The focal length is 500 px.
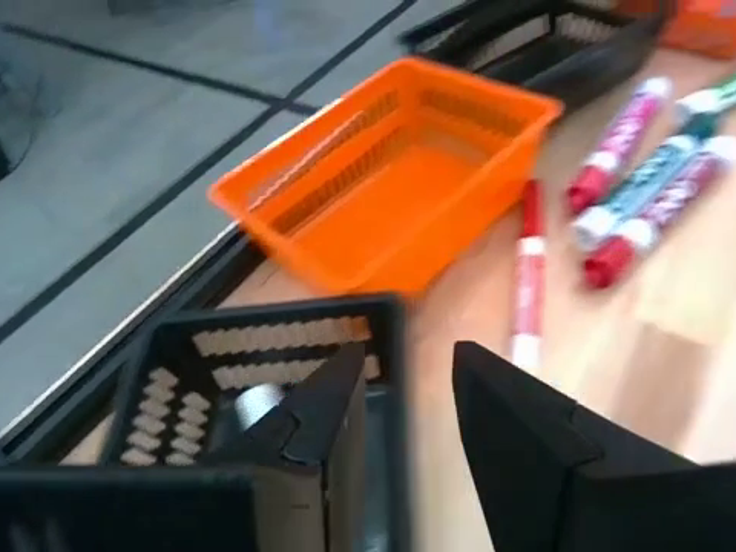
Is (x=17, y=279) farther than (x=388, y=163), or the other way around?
(x=17, y=279)

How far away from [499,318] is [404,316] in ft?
0.24

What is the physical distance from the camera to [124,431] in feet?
0.61

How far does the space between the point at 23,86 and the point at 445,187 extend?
11.105ft

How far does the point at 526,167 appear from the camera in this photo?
266mm

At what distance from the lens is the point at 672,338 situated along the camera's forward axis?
219 mm

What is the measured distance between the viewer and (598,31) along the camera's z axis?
36.7 cm

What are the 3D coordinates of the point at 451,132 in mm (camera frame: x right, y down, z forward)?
(53, -90, 313)

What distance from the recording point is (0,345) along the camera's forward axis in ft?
5.04

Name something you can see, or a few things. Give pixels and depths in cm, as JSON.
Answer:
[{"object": "red marker", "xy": [528, 275], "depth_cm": 24.5}, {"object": "black bin", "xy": [220, 402], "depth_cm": 23.0}]

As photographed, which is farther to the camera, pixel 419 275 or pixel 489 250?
pixel 489 250

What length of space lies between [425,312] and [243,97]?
89.58 inches

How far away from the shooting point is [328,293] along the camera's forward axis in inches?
8.12

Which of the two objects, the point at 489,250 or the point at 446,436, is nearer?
the point at 446,436

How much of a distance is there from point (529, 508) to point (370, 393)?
155 millimetres

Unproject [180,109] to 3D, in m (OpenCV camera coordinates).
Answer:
(-0.878, -0.778, 2.319)

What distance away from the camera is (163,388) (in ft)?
0.68

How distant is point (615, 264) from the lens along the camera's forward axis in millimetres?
233
